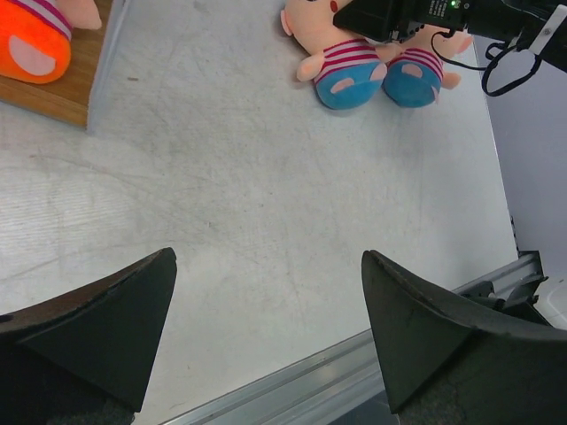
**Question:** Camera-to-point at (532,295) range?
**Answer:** 46.4 centimetres

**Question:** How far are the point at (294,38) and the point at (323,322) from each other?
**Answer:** 38.5 centimetres

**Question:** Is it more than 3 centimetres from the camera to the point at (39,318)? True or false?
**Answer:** true

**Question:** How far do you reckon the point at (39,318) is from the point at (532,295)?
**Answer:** 55.8 centimetres

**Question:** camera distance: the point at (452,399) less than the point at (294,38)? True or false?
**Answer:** true

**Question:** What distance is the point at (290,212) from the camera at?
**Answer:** 44.0 centimetres

